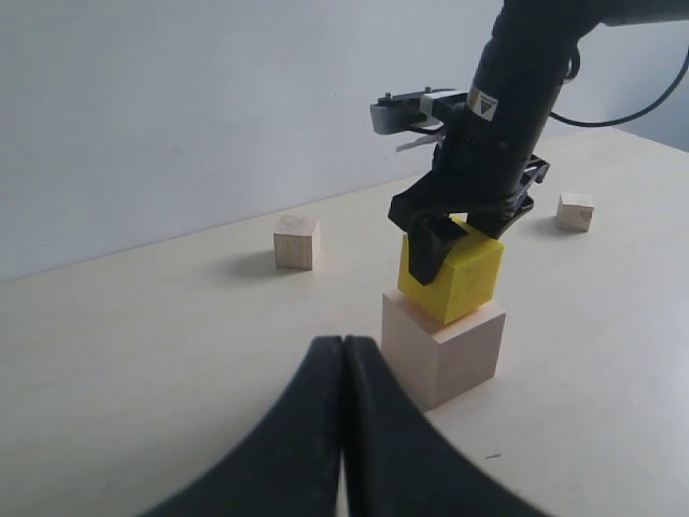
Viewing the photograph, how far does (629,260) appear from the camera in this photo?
68.2 cm

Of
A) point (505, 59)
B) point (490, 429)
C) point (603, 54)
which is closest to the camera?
point (505, 59)

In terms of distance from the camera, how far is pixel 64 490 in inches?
16.36

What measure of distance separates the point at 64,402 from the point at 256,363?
0.579ft

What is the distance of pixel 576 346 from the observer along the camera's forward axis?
0.547 meters

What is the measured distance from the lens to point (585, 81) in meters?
1.021

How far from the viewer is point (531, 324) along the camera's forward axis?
1.889ft

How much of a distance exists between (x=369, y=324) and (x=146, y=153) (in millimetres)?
353

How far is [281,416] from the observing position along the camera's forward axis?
0.271 feet

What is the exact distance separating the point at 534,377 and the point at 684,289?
0.256 meters

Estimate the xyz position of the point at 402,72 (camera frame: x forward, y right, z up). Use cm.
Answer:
(80.5, 9.1, 24.5)

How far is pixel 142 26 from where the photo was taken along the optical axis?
0.604 metres

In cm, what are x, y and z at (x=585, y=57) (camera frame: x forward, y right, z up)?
(99.1, 45.0, 32.7)

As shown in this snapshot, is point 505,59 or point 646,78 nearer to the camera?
point 505,59

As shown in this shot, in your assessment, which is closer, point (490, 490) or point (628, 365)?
point (490, 490)

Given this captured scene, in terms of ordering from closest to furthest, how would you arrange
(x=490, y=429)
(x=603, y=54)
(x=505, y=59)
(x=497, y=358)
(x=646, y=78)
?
1. (x=505, y=59)
2. (x=490, y=429)
3. (x=497, y=358)
4. (x=603, y=54)
5. (x=646, y=78)

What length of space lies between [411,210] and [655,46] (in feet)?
3.174

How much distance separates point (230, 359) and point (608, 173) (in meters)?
0.716

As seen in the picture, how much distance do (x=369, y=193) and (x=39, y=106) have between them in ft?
1.538

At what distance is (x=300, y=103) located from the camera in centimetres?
74.5

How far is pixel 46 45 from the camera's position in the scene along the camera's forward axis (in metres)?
0.567

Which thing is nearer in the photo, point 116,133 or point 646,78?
point 116,133

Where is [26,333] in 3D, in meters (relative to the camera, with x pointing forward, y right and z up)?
(0.576, -0.340, -0.106)
